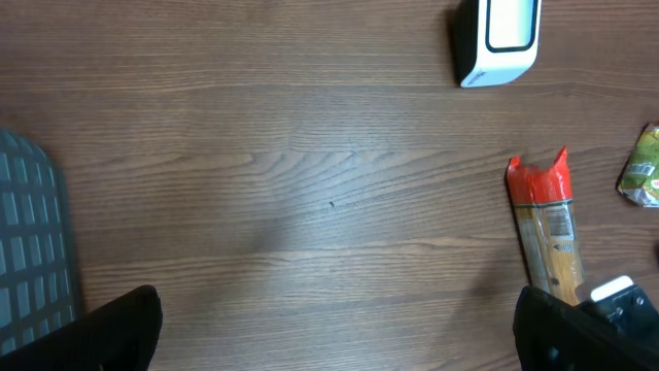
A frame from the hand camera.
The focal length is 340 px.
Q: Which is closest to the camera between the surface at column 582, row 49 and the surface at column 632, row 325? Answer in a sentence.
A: Pretty sure it's the surface at column 632, row 325.
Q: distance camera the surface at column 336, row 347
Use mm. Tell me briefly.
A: Depth: 423 mm.
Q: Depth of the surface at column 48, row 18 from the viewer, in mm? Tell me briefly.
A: Roughly 392 mm.
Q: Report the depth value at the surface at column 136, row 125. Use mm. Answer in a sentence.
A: It's 400 mm away.
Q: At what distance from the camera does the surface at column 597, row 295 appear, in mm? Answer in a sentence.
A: I'd say 310 mm.
